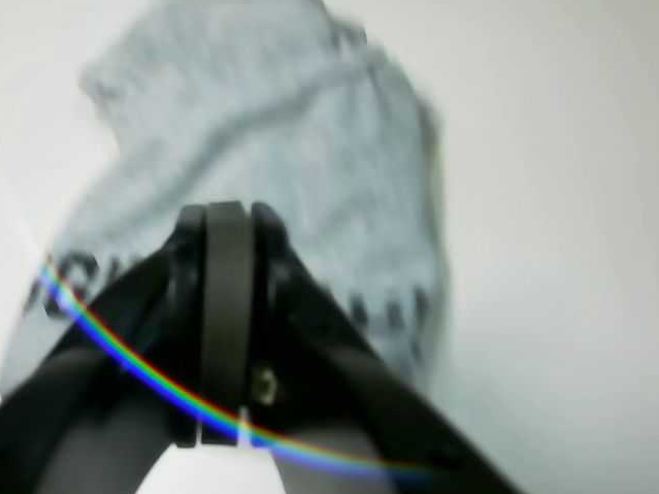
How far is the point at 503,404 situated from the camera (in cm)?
24.1

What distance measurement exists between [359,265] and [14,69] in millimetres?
306

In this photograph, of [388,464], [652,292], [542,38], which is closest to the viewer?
[388,464]

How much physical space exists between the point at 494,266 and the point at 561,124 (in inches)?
3.88

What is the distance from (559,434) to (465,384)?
3.8 centimetres

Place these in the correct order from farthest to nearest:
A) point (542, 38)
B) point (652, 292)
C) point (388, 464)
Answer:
point (542, 38)
point (652, 292)
point (388, 464)

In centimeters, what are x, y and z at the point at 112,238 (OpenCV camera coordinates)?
(-12.0, -0.5, 29.5)

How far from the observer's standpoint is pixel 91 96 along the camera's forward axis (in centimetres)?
36.0

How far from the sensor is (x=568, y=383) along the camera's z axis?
0.246 metres

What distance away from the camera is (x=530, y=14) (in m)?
0.380

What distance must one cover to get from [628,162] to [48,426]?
0.309 metres

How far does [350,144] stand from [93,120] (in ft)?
0.564

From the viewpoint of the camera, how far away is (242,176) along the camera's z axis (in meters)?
0.317

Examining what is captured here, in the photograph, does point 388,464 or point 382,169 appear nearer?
point 388,464

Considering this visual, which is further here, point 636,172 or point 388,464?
point 636,172

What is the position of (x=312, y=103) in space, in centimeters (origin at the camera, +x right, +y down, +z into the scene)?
(-1.2, -8.5, 34.3)

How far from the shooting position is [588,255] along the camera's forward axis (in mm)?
278

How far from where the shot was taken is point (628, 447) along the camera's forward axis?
231 mm

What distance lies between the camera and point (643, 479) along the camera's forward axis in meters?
0.225

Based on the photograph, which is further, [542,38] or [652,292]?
[542,38]

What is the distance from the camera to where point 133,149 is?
1.101 feet

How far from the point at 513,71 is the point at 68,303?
282 mm

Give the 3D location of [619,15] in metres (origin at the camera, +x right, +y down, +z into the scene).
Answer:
(0.168, -0.136, 0.373)
